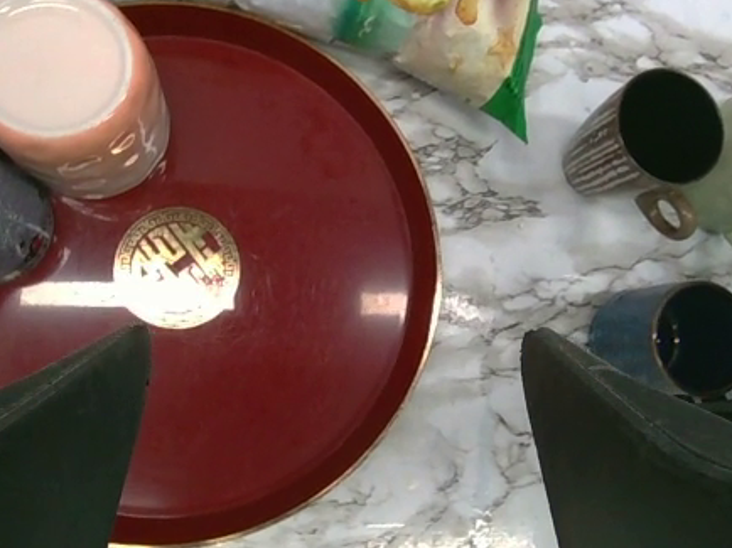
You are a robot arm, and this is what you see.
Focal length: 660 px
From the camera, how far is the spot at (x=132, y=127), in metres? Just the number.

0.311

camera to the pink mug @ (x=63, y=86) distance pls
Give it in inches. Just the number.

11.5

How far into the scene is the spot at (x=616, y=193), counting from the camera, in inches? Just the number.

15.7

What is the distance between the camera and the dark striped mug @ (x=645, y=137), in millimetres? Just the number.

414

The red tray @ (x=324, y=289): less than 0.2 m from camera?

no

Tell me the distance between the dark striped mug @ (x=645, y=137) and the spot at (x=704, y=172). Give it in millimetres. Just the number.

61

